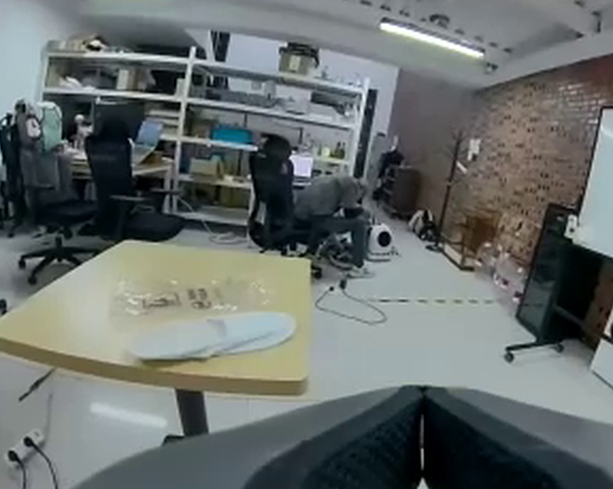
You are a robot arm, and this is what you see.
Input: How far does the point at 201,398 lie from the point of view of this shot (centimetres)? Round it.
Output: 87 centimetres
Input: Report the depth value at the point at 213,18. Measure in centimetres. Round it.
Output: 353 centimetres
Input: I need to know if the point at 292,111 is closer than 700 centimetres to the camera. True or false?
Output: true
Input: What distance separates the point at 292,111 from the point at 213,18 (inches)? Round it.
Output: 64 inches
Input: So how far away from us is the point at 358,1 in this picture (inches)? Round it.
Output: 124 inches
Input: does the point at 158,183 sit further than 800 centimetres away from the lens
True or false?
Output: false
